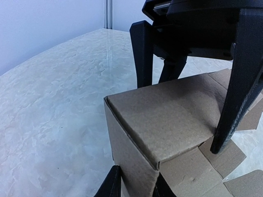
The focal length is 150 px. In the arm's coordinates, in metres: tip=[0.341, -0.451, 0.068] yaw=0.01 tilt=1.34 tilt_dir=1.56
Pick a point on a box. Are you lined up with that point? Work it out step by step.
Box: at (130, 152)
Where the gripper would land, going straight down: (133, 170)
Offset right in the picture ≈ -0.003 m
Offset up in the picture ≈ -0.002 m
Picture right, in the arm's axes = (cos(yaw), sin(yaw)) = (cos(0.01), sin(0.01)) = (1.000, 0.010)
Picture up, in the arm's axes = (-sin(yaw), cos(yaw)) = (-0.010, 1.000)
Move = offset right × picture right + offset up × picture up = -0.003 × (1.000, 0.010) + (-0.002) × (-0.010, 1.000) = (-0.003, -0.002) m
New position = tip + move = (0.341, -0.451) + (-0.003, -0.002) = (0.338, -0.453) m
Length of the move = √((-0.003)² + (-0.002)²) = 0.004 m
Lined up (within 0.02 m)? 0.004 < 0.02, so yes
